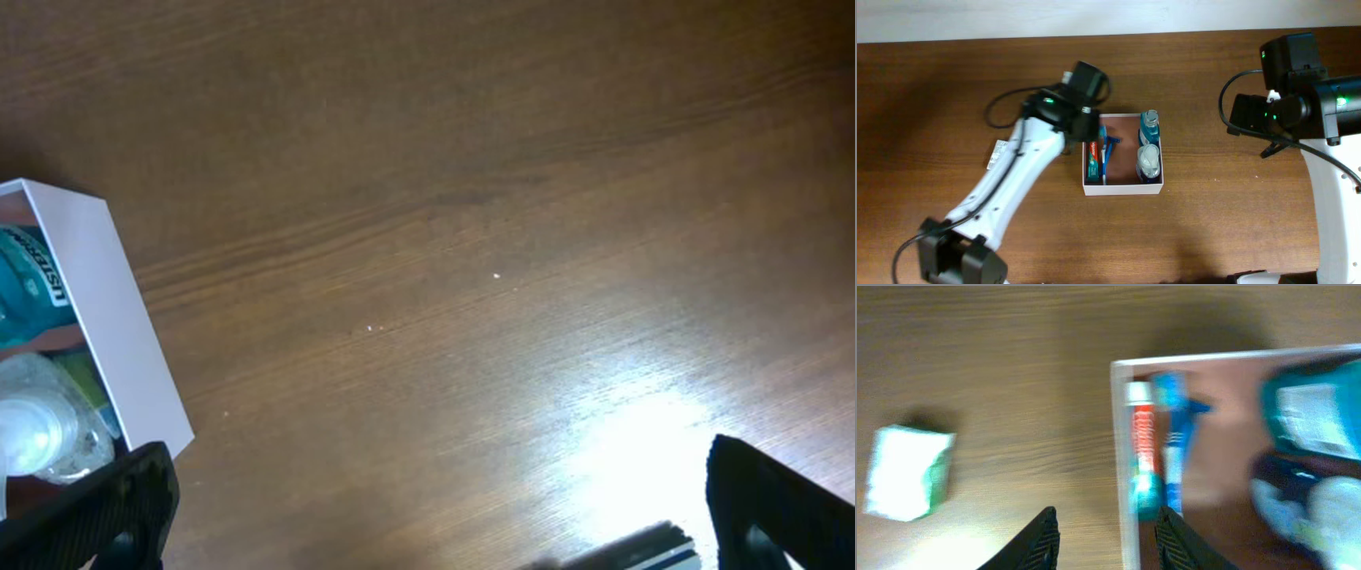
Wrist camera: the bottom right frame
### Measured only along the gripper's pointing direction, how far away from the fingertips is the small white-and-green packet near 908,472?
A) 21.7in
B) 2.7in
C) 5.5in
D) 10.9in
C)

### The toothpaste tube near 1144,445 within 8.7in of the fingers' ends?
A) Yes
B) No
A)

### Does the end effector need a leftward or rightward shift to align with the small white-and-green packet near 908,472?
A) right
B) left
B)

